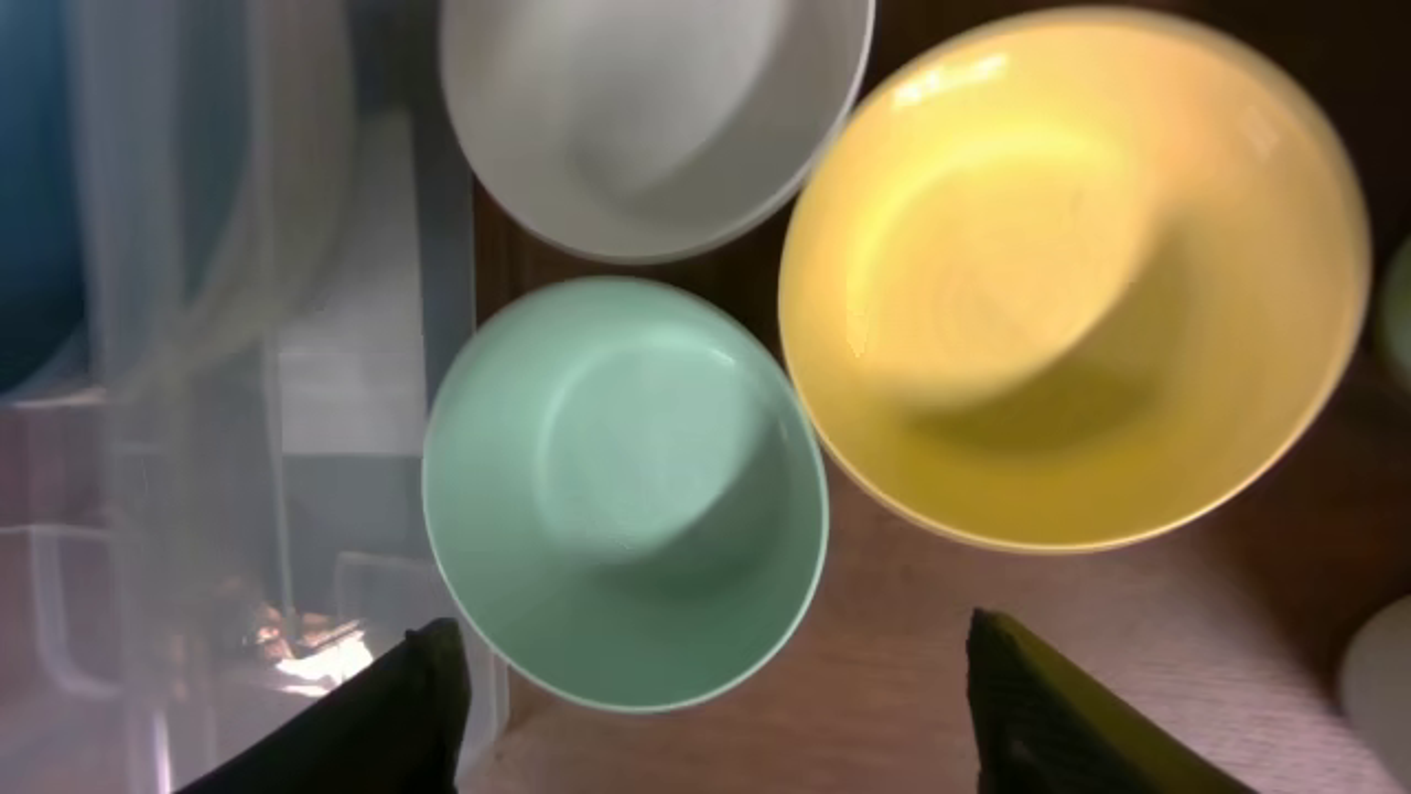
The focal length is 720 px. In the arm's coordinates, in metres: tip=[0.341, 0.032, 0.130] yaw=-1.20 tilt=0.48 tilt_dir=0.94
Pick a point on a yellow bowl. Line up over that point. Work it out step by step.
Yellow bowl: pixel (1074, 274)
Spot straight below the gripper: (806, 507)
Error right in the picture ~ 0.073 m
Error up in the picture ~ 0.066 m
Picture right, in the arm's axes = (cos(yaw), sin(yaw)) = (cos(-1.20), sin(-1.20)) = (0.362, -0.932)
Picture up, in the arm's axes = (-sin(yaw), cos(yaw)) = (0.932, 0.362)
Move = error right * picture right + error up * picture up = 0.073 * (0.362, -0.932) + 0.066 * (0.932, 0.362) = (0.088, -0.044) m
Goal = tip + move = (0.341, 0.032) + (0.088, -0.044) = (0.429, -0.012) m
Distance to move = sqrt(0.088**2 + (-0.044)**2) = 0.098 m
Lined up already (within 0.02 m)? 0.098 >= 0.02, so no
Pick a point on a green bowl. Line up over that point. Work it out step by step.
Green bowl: pixel (625, 488)
Spot straight below the gripper: (806, 507)
Error right in the picture ~ -0.065 m
Error up in the picture ~ -0.002 m
Picture right, in the arm's axes = (cos(yaw), sin(yaw)) = (cos(-1.20), sin(-1.20)) = (0.362, -0.932)
Picture up, in the arm's axes = (-sin(yaw), cos(yaw)) = (0.932, 0.362)
Move = error right * picture right + error up * picture up = -0.065 * (0.362, -0.932) + (-0.002) * (0.932, 0.362) = (-0.025, 0.060) m
Goal = tip + move = (0.341, 0.032) + (-0.025, 0.060) = (0.316, 0.092) m
Distance to move = sqrt((-0.025)**2 + 0.060**2) = 0.065 m
Lined up already (within 0.02 m)? 0.065 >= 0.02, so no
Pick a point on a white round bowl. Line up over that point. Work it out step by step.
White round bowl: pixel (649, 111)
Spot straight below the gripper: (806, 507)
Error right in the picture ~ -0.055 m
Error up in the picture ~ 0.123 m
Picture right, in the arm's axes = (cos(yaw), sin(yaw)) = (cos(-1.20), sin(-1.20)) = (0.362, -0.932)
Picture up, in the arm's axes = (-sin(yaw), cos(yaw)) = (0.932, 0.362)
Move = error right * picture right + error up * picture up = -0.055 * (0.362, -0.932) + 0.123 * (0.932, 0.362) = (0.095, 0.096) m
Goal = tip + move = (0.341, 0.032) + (0.095, 0.096) = (0.436, 0.128) m
Distance to move = sqrt(0.095**2 + 0.096**2) = 0.135 m
Lined up already (within 0.02 m)? 0.135 >= 0.02, so no
